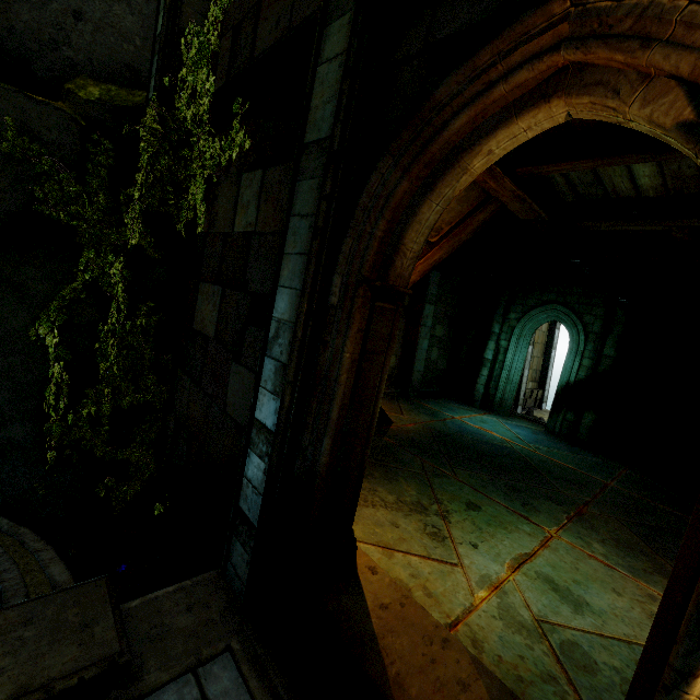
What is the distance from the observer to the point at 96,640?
2.53 meters

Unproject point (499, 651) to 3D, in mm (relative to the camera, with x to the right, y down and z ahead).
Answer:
(1429, 2884, 3350)

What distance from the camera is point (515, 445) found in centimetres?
988

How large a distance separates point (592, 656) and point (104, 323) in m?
7.93

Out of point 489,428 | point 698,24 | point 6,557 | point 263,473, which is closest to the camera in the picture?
point 698,24

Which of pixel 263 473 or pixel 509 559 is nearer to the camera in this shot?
pixel 263 473

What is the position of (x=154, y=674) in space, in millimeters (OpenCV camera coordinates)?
(-1522, 2528, 2729)

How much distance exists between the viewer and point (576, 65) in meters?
1.88

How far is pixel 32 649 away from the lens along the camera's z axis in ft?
7.86

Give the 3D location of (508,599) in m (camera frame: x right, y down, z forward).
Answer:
(1.82, 2.88, 4.03)

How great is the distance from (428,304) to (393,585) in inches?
426

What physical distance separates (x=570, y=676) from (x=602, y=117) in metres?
4.56

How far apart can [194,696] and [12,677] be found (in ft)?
3.93

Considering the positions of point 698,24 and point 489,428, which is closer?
point 698,24

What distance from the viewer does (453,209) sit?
181 inches

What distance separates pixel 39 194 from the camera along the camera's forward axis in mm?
5996

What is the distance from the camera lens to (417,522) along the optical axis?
17.0 ft

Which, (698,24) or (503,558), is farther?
(503,558)

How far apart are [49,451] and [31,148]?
497 centimetres

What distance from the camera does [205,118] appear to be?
5090 mm

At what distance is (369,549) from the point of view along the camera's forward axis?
4.37m

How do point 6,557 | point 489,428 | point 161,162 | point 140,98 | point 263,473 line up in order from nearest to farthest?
point 263,473
point 6,557
point 161,162
point 140,98
point 489,428

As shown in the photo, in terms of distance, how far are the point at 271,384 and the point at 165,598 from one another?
231cm
